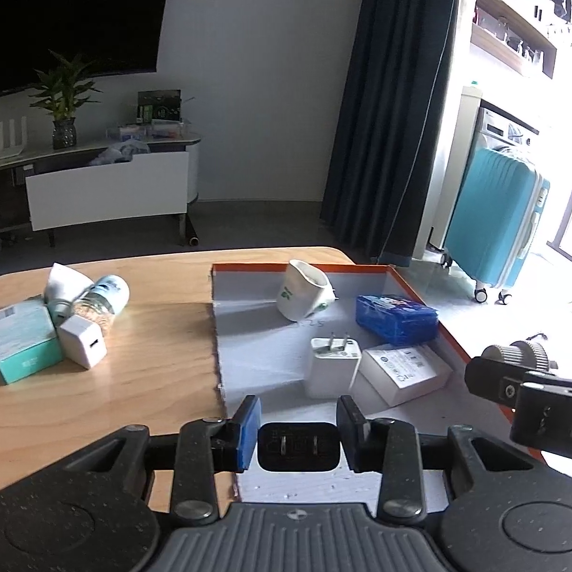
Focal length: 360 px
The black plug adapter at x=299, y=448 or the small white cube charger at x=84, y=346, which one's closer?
That would be the black plug adapter.
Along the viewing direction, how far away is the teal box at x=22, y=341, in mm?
Close to 246 millimeters.
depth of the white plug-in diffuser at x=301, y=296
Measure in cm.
Maybe 34.4 centimeters.
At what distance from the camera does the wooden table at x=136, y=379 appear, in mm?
Roughly 277 millimeters from the viewpoint.
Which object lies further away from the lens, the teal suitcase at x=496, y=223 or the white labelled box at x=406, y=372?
The teal suitcase lies farther out.
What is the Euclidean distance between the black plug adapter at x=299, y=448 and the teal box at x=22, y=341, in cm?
Straight line: 27.8 centimeters.
